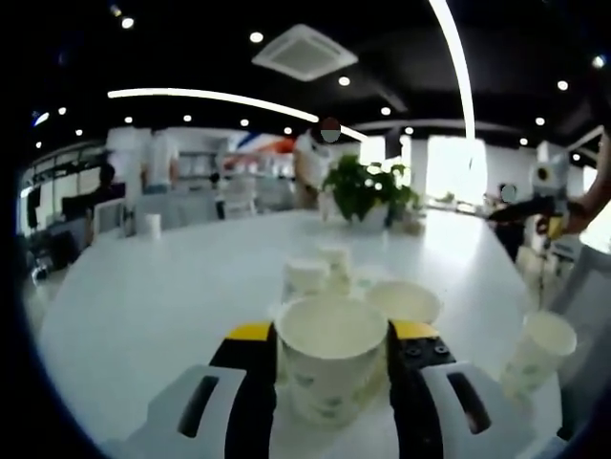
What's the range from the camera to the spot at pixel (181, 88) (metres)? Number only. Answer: 2.143
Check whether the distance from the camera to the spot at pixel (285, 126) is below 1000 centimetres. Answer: yes
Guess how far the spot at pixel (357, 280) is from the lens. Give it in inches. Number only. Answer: 10.7
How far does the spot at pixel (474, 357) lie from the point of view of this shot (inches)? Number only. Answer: 6.4
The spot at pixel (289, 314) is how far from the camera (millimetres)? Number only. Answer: 111
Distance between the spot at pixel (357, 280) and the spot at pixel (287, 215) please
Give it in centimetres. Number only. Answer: 89.0
